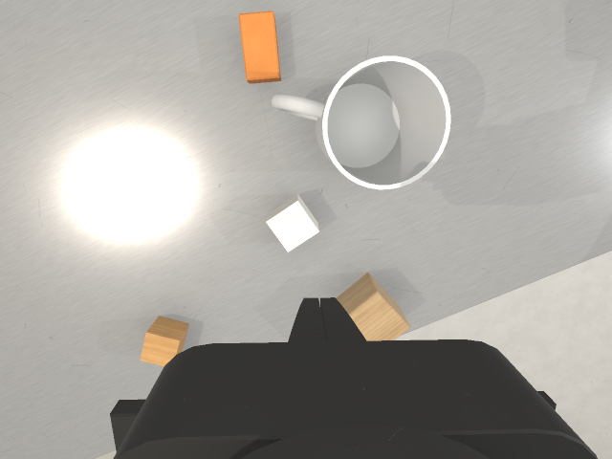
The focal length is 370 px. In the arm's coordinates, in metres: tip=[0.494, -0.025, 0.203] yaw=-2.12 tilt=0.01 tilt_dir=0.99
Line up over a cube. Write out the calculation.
Cube: pixel (373, 310)
Where the gripper would land: (309, 221)
Error right in the image ≈ 0.056 m
Error up in the image ≈ -0.080 m
Image right, in the arm's axes = (cos(yaw), sin(yaw)) = (cos(-2.12), sin(-2.12)) = (-0.522, -0.853)
Image up, in the arm's axes = (-sin(yaw), cos(yaw)) = (0.853, -0.522)
Move = error right * image right + error up * image up = 0.056 * (-0.522, -0.853) + (-0.080) * (0.853, -0.522) = (-0.097, -0.006) m
New position = tip + move = (0.494, -0.025) + (-0.097, -0.006) = (0.397, -0.031) m
Distance to move = sqrt((-0.097)^2 + (-0.006)^2) = 0.097 m
Lined up before the move (within 0.02 m)? 0.097 >= 0.02, so no
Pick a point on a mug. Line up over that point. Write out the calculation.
Mug: pixel (380, 121)
Where the gripper would land: (309, 221)
Error right in the image ≈ 0.064 m
Error up in the image ≈ 0.084 m
Image right, in the arm's axes = (cos(yaw), sin(yaw)) = (cos(-2.12), sin(-2.12)) = (-0.522, -0.853)
Image up, in the arm's axes = (-sin(yaw), cos(yaw)) = (0.853, -0.522)
Move = error right * image right + error up * image up = 0.064 * (-0.522, -0.853) + 0.084 * (0.853, -0.522) = (0.038, -0.098) m
New position = tip + move = (0.494, -0.025) + (0.038, -0.098) = (0.532, -0.123) m
Distance to move = sqrt(0.038^2 + (-0.098)^2) = 0.105 m
Lined up before the move (within 0.02 m)? 0.105 >= 0.02, so no
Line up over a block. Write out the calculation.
Block: pixel (293, 223)
Where the gripper would land: (309, 221)
Error right in the image ≈ -0.016 m
Error up in the image ≈ -0.001 m
Image right, in the arm's axes = (cos(yaw), sin(yaw)) = (cos(-2.12), sin(-2.12)) = (-0.522, -0.853)
Image up, in the arm's axes = (-sin(yaw), cos(yaw)) = (0.853, -0.522)
Move = error right * image right + error up * image up = -0.016 * (-0.522, -0.853) + (-0.001) * (0.853, -0.522) = (0.007, 0.014) m
New position = tip + move = (0.494, -0.025) + (0.007, 0.014) = (0.501, -0.011) m
Distance to move = sqrt(0.007^2 + 0.014^2) = 0.016 m
Lined up before the move (within 0.02 m)? 0.016 < 0.02, so yes
